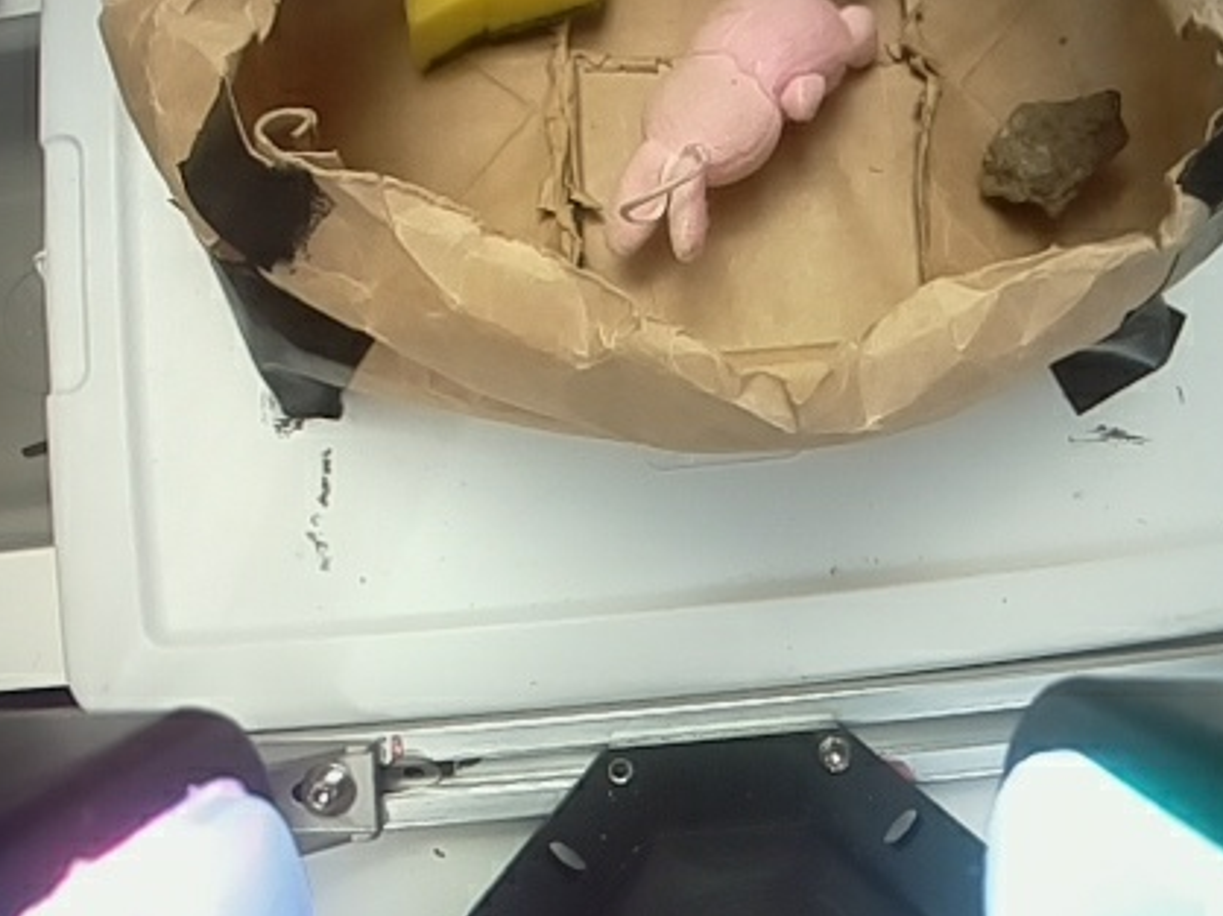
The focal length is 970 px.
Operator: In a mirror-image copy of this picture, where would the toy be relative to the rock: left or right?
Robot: right
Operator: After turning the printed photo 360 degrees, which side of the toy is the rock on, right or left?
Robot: right
